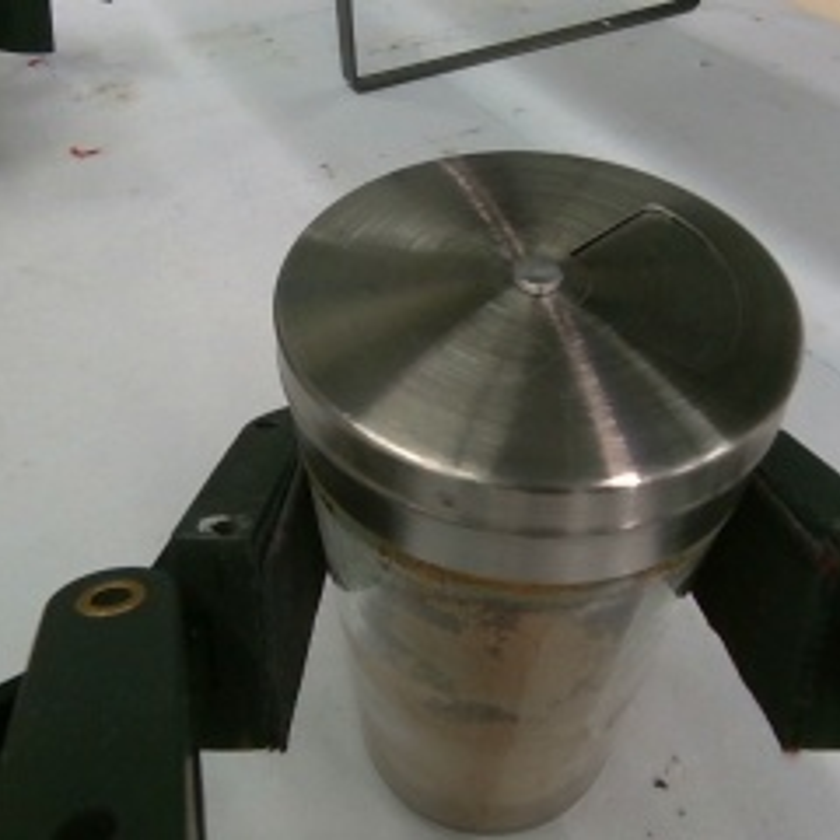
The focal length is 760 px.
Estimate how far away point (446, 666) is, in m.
0.07
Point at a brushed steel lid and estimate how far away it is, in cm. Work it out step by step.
Pixel: (540, 316)
Edge pixels: (281, 367), (796, 367)
Size in pixels = 796 - 281 = 515 px
Real size ~ 3.8 cm
Distance from the camera = focal length * real size / size in pixels = 760 * 3.8 / 515 = 5.6 cm
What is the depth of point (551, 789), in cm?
9.7
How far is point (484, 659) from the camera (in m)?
0.07
